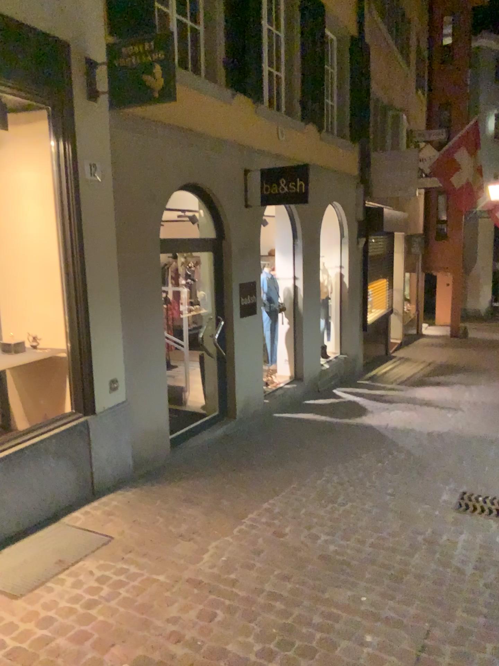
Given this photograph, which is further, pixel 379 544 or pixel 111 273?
pixel 111 273

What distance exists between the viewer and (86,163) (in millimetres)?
4109

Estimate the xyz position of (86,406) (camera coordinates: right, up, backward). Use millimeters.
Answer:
(-1263, -622, -4285)

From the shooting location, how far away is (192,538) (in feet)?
11.7

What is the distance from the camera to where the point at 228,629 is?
2631 mm

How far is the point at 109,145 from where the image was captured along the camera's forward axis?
4.33 m

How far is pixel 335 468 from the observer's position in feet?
16.2

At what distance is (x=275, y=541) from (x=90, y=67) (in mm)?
3582

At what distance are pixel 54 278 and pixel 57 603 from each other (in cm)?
228

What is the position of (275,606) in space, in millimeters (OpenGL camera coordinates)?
(139, -1438, -2832)

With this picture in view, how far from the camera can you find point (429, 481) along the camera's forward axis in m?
4.68

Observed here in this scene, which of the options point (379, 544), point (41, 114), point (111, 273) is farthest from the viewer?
point (111, 273)

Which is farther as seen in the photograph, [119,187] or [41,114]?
[119,187]

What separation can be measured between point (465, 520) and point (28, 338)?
3.54 meters

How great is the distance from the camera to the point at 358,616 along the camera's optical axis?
2766 mm

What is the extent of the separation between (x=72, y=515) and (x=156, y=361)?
150 centimetres

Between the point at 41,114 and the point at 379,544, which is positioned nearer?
the point at 379,544

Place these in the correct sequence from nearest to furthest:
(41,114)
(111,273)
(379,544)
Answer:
(379,544) → (41,114) → (111,273)

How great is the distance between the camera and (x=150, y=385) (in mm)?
4887

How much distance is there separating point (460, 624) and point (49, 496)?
273 centimetres

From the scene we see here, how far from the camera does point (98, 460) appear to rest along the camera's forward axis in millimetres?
4336

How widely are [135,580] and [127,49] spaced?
3549 millimetres

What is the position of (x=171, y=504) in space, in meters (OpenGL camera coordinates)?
(-0.57, -1.33, -4.09)
